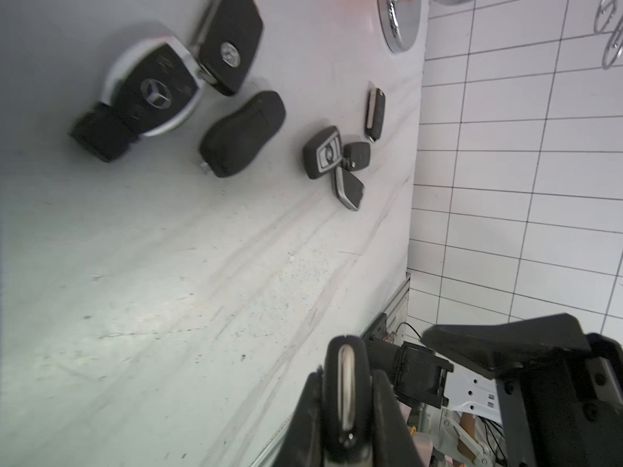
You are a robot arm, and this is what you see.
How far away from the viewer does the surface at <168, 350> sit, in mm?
About 190 mm from the camera.

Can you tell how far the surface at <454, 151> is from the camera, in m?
Maybe 0.59 m.

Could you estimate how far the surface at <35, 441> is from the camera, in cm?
14 cm.

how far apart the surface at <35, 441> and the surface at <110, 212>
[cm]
About 11 cm, straight-line.

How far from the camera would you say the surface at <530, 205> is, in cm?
I'd estimate 52 cm.

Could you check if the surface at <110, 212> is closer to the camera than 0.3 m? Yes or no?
Yes

